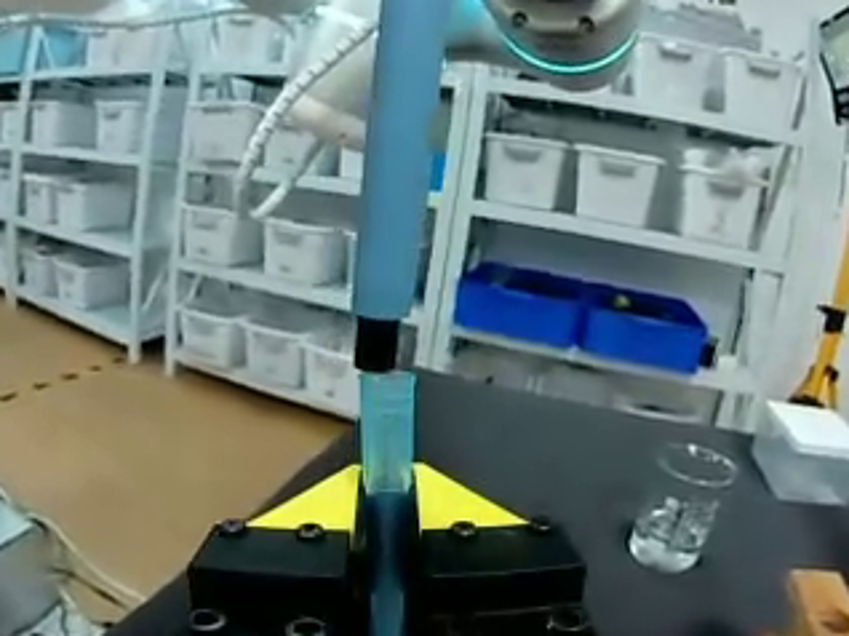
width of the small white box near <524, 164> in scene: 0.24 m
